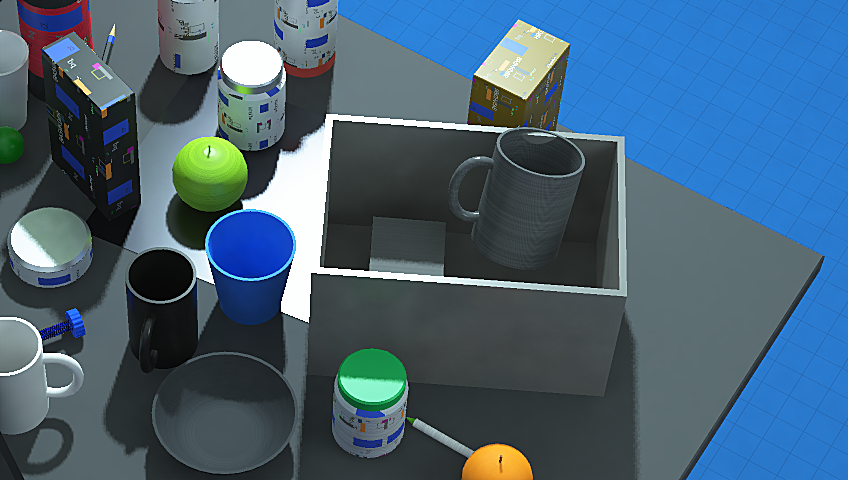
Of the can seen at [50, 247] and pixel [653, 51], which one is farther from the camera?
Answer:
pixel [653, 51]
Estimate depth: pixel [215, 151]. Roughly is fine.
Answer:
approximately 229 centimeters
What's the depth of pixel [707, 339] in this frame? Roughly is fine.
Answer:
approximately 228 centimeters
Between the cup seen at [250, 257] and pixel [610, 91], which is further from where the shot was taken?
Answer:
pixel [610, 91]
